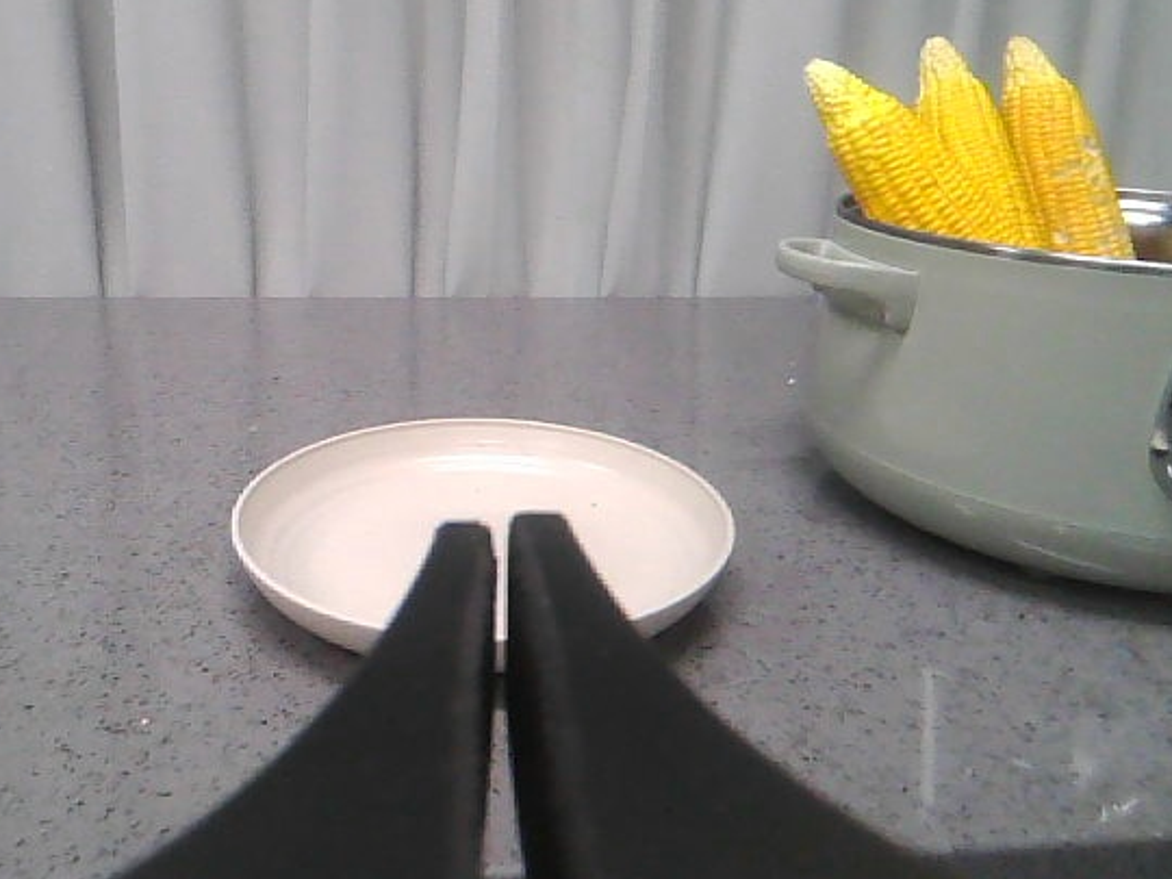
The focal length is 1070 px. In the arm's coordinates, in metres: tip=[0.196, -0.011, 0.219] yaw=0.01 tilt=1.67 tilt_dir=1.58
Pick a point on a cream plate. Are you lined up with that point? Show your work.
Cream plate: at (335, 526)
Spot straight below the gripper: below the picture
Offset right in the picture ≈ -0.059 m
Offset up in the picture ≈ 0.291 m
Picture right, in the arm's axes = (cos(yaw), sin(yaw)) = (cos(0.01), sin(0.01)) = (1.000, 0.010)
Picture up, in the arm's axes = (-sin(yaw), cos(yaw)) = (-0.010, 1.000)
Move = offset right × picture right + offset up × picture up = -0.059 × (1.000, 0.010) + 0.291 × (-0.010, 1.000) = (-0.062, 0.290) m
New position = tip + move = (0.196, -0.011) + (-0.062, 0.290) = (0.134, 0.279) m
Length of the move = √((-0.062)² + 0.290²) = 0.297 m
Lined up (within 0.02 m)? 0.297 ≥ 0.02, so no
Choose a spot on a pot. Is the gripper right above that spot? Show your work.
Pot: at (1005, 396)
Spot straight below the gripper: below the picture
Offset right in the picture ≈ 0.196 m
Offset up in the picture ≈ 0.271 m
Picture right, in the arm's axes = (cos(yaw), sin(yaw)) = (cos(0.01), sin(0.01)) = (1.000, 0.010)
Picture up, in the arm's axes = (-sin(yaw), cos(yaw)) = (-0.010, 1.000)
Move = offset right × picture right + offset up × picture up = 0.196 × (1.000, 0.010) + 0.271 × (-0.010, 1.000) = (0.193, 0.273) m
New position = tip + move = (0.196, -0.011) + (0.193, 0.273) = (0.389, 0.262) m
Length of the move = √(0.193² + 0.273²) = 0.334 m
Lined up (within 0.02 m)? 0.334 ≥ 0.02, so no
